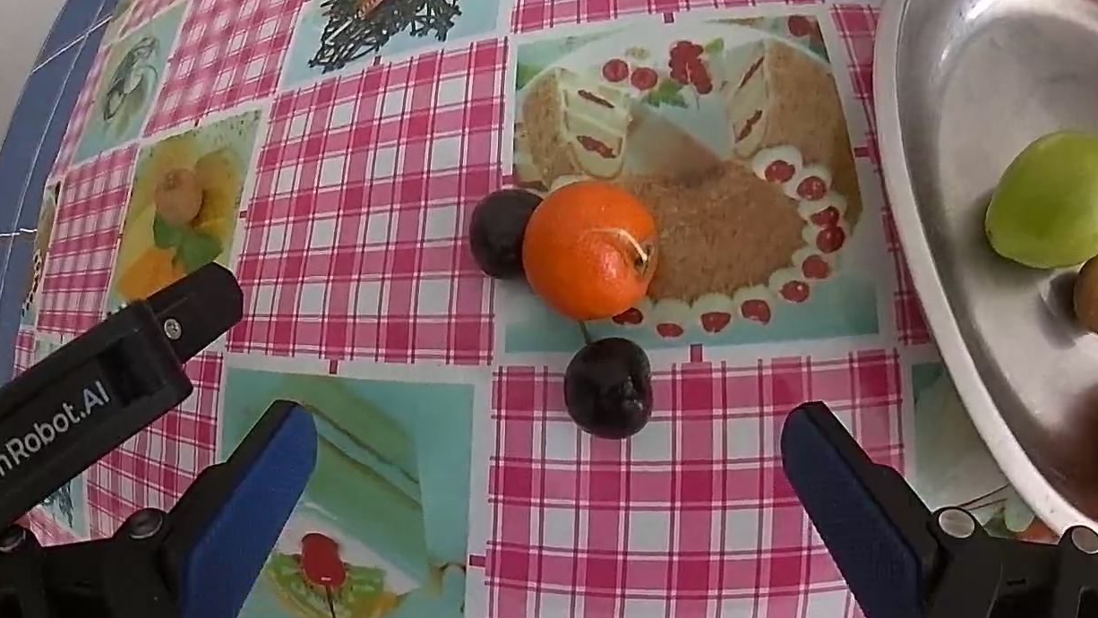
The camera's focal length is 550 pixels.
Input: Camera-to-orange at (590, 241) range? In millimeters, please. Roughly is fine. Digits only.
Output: 137
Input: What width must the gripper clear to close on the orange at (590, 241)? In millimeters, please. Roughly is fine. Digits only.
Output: 35
